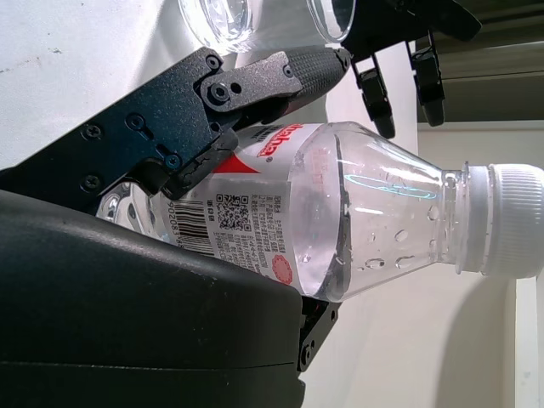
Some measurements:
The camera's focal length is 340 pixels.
For the surface at (x=149, y=14) versus the surface at (x=22, y=43), the deeper object is the surface at (x=149, y=14).
The z-distance from the camera to the surface at (x=90, y=80) is 15 cm.
The surface at (x=178, y=49) is at a depth of 20 cm.
